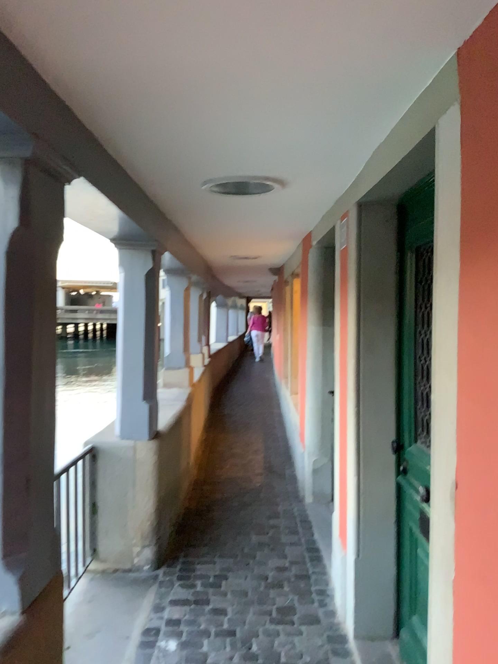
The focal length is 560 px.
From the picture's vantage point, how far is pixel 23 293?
1375 millimetres

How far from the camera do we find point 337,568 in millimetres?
3111

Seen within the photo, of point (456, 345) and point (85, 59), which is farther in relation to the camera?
point (85, 59)

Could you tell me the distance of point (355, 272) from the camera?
2.44 meters

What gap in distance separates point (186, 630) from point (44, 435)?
5.25 feet

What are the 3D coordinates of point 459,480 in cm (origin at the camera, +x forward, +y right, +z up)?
(107, 41, -30)

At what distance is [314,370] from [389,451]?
189 centimetres

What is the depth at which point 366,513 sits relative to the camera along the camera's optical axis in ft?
8.00

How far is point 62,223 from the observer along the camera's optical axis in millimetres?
2918

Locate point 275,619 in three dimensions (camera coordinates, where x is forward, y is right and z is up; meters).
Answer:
(2.61, 0.13, -1.39)

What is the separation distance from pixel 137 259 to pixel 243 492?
6.75 ft

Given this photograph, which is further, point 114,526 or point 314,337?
point 314,337

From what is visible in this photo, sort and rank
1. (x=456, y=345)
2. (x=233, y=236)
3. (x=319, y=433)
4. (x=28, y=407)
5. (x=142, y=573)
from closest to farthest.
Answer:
(x=456, y=345) → (x=28, y=407) → (x=142, y=573) → (x=319, y=433) → (x=233, y=236)

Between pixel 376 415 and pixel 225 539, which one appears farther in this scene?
pixel 225 539

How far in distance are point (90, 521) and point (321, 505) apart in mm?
1689

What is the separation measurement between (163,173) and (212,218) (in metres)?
1.27

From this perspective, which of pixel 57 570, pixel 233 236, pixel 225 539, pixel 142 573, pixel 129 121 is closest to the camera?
pixel 57 570

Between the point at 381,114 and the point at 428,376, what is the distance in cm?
102

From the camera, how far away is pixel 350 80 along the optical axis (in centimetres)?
140

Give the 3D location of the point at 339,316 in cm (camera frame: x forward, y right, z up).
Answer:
(404, 67, 6)

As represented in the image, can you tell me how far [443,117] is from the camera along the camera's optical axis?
1.36 meters

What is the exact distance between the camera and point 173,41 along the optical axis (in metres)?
1.16

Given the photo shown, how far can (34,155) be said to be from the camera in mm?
1344
